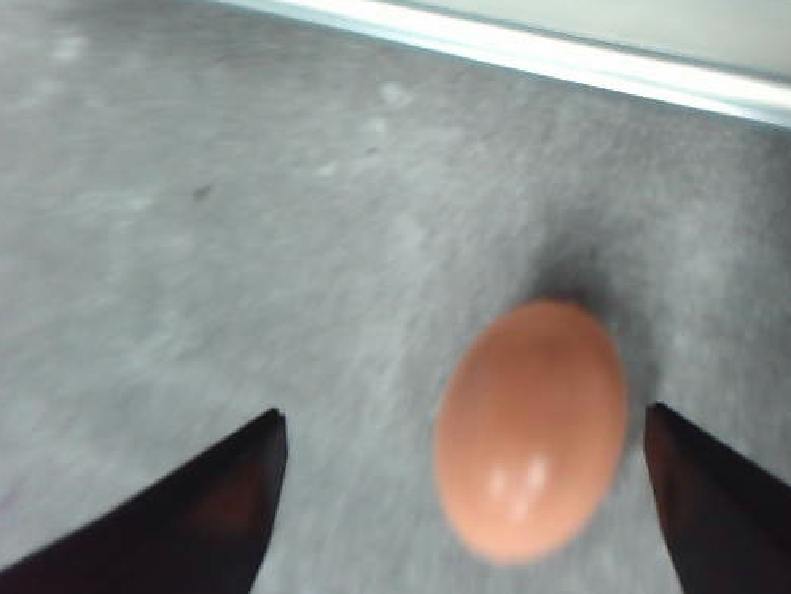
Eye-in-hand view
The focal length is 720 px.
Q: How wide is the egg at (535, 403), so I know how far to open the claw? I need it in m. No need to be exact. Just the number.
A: 0.04
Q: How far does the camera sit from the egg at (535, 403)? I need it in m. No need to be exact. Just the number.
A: 0.16
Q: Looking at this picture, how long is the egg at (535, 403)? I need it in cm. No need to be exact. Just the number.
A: 6
